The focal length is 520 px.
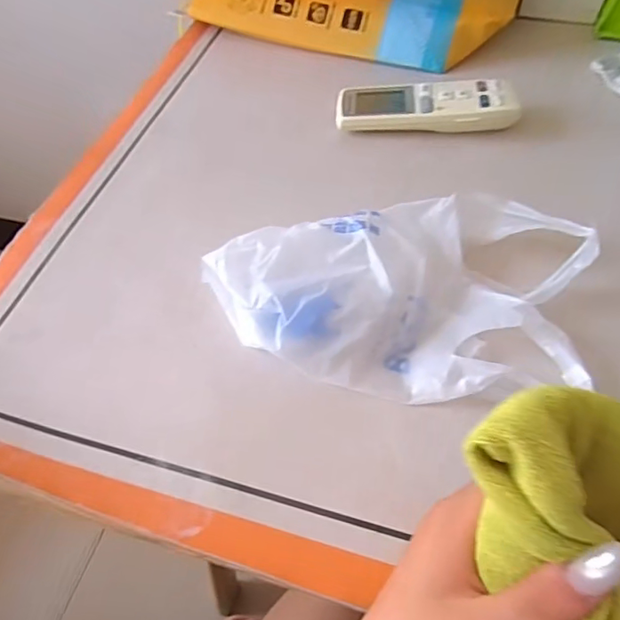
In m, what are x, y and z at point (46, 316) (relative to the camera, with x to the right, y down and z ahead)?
(-0.178, 0.005, 0.347)

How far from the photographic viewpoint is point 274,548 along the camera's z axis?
0.261 m

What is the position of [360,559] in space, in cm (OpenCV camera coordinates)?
(2.6, 12.7, 25.4)

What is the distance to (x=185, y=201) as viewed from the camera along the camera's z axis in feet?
1.405

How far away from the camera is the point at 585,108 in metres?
0.469

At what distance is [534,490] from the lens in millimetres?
149

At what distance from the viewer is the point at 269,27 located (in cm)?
54.4

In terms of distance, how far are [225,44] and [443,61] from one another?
0.216 metres

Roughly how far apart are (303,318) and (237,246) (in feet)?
0.235

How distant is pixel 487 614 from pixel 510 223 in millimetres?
259

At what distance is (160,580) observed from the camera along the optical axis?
92.6 cm

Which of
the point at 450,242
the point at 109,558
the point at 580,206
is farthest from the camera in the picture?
the point at 109,558

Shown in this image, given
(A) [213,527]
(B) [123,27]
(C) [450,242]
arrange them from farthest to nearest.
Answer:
(B) [123,27] → (C) [450,242] → (A) [213,527]

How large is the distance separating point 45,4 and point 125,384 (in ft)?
5.310

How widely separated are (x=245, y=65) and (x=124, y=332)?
31.0cm

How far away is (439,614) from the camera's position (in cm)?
17.9

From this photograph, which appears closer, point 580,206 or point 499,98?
point 580,206

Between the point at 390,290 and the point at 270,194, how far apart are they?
0.513ft

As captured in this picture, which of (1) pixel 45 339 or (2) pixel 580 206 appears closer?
(1) pixel 45 339

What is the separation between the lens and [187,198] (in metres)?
0.430

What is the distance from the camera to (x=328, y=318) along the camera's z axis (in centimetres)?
32.0

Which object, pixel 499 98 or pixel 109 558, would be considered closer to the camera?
pixel 499 98

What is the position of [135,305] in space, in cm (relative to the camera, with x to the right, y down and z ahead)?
(-11.9, -0.2, 35.1)
